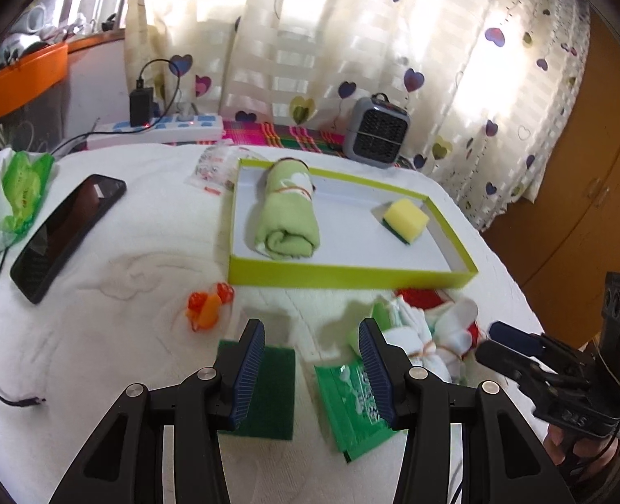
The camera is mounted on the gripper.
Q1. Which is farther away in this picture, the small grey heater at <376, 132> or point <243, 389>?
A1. the small grey heater at <376, 132>

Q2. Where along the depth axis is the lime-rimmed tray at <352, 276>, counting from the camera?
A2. 20.7 centimeters

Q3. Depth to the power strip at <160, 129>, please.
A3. 32.9 centimeters

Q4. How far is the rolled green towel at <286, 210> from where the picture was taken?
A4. 20.8 centimeters

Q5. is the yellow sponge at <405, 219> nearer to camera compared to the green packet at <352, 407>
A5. nope

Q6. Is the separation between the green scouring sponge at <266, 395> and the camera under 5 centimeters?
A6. nope

